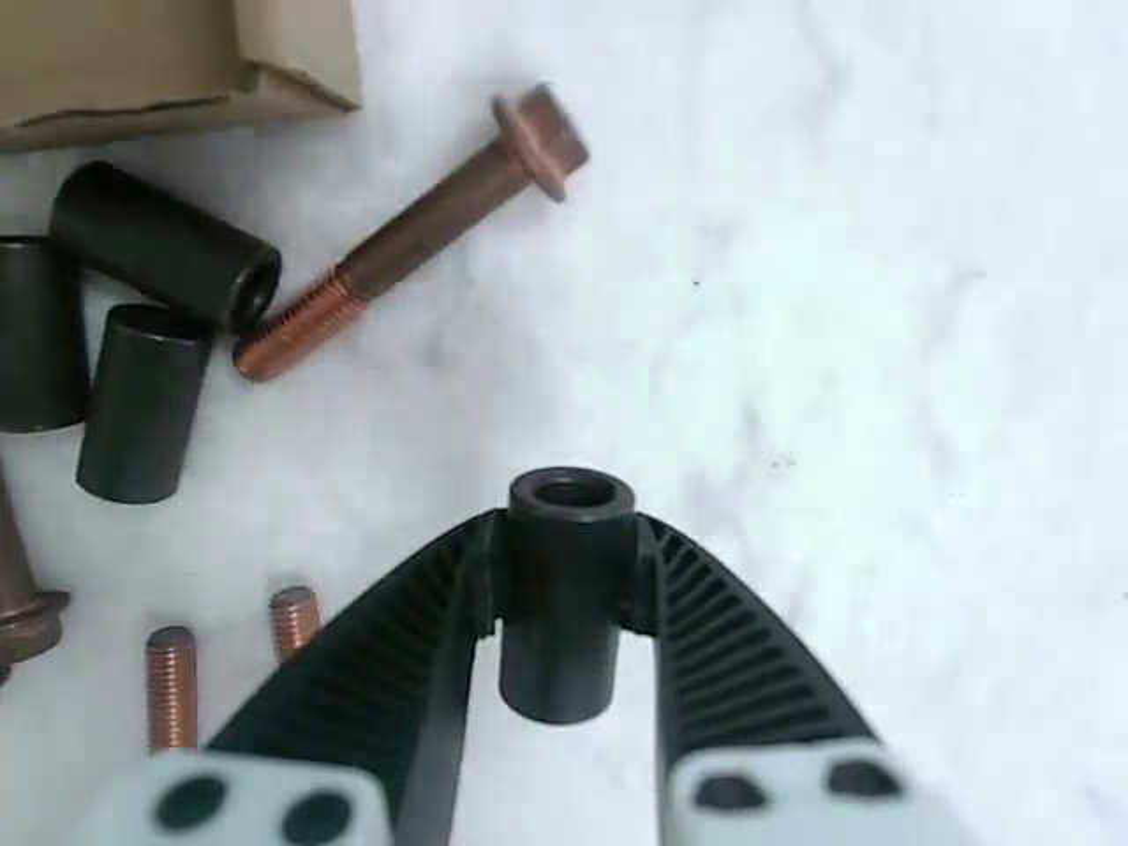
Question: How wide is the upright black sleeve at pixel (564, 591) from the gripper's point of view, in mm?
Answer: approximately 19 mm

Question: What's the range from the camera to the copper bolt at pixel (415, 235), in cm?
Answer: approximately 13.6 cm

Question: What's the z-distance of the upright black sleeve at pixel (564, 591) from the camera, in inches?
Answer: approximately 4.7 in

